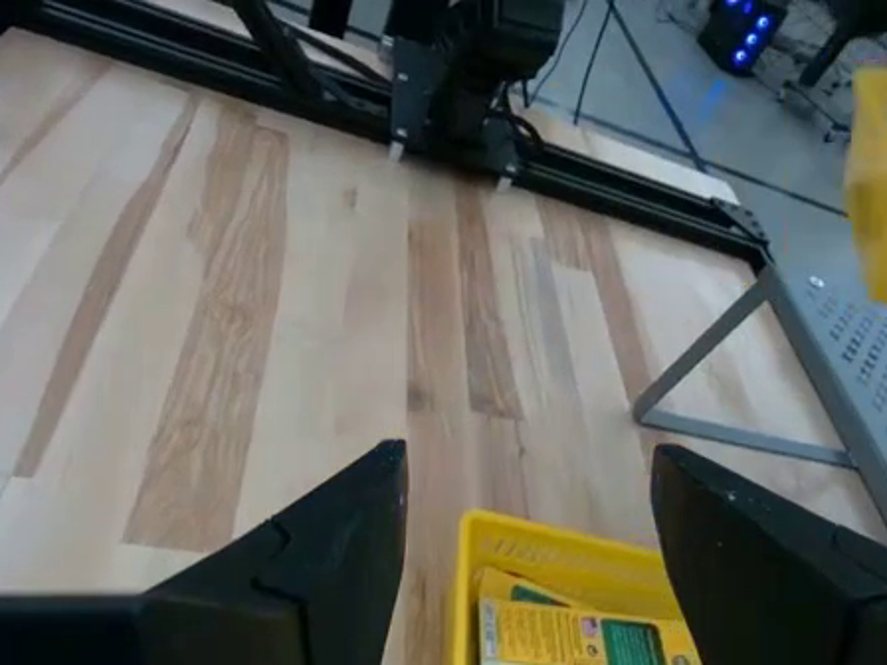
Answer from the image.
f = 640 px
1. How far must the jaws travel forward to reach the level of the yellow-and-green card box at (581,654)? Answer in centimeters. Leave out the unit.
13.5
2. To line the tool tip up with the yellow-and-green card box at (581,654), do you move up or down in the image?
down
3. Should the hand be moved left or right to match up with the yellow-and-green card box at (581,654)?
right
